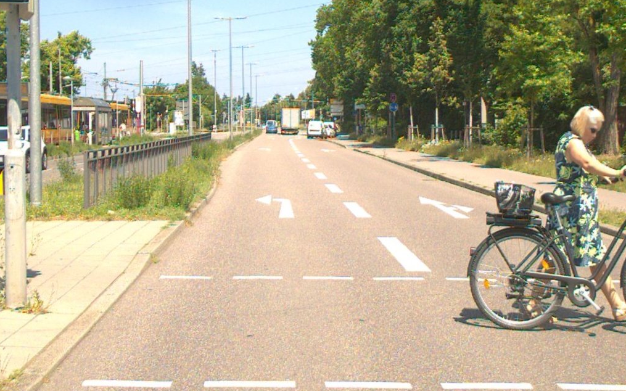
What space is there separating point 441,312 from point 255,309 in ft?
4.98

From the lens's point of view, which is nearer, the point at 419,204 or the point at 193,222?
the point at 193,222

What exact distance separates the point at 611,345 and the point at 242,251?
18.4 ft

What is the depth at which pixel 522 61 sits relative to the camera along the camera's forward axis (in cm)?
3100

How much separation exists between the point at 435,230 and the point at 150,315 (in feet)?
23.7

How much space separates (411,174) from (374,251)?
750 inches

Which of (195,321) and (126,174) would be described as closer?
(195,321)

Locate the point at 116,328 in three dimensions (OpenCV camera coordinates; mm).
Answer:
(-1428, 918, 7288)

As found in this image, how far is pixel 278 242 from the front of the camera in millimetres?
12847

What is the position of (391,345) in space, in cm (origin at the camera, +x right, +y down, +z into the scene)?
(54, 98, 698)

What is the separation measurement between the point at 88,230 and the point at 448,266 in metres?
4.92

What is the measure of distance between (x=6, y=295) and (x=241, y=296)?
1982 millimetres

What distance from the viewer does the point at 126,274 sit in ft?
32.0

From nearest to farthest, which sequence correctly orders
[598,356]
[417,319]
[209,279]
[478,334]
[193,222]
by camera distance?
1. [598,356]
2. [478,334]
3. [417,319]
4. [209,279]
5. [193,222]

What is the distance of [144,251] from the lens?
10.8 meters

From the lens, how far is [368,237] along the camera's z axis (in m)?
13.3

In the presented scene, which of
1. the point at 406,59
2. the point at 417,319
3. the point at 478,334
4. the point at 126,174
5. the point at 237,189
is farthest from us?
the point at 406,59

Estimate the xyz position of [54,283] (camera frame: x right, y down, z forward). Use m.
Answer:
(-2.34, 0.76, 9.07)

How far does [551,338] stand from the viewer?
24.0 ft

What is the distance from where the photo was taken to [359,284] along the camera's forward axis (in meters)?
9.42

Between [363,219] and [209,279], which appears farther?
[363,219]

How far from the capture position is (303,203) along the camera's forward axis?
18881mm

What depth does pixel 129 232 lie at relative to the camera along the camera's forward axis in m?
12.7
